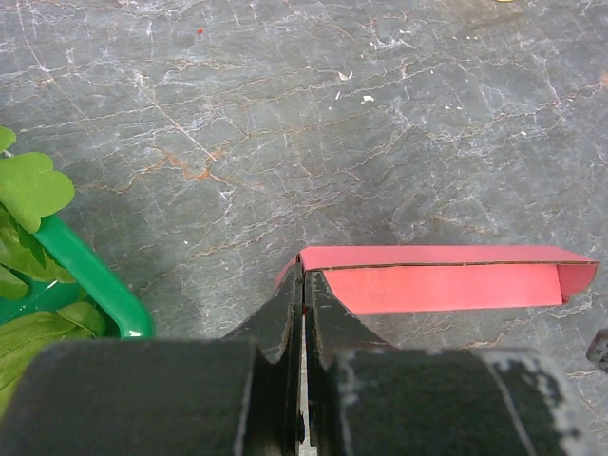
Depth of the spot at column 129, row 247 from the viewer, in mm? Approximately 219 millimetres
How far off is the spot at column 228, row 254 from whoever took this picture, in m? Approximately 0.228 metres
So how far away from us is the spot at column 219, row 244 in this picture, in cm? Approximately 22.9 centimetres
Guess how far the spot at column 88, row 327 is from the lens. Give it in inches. Approximately 6.8 inches
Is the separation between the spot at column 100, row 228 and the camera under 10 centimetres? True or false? False
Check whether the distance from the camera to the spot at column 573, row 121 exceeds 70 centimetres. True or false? False
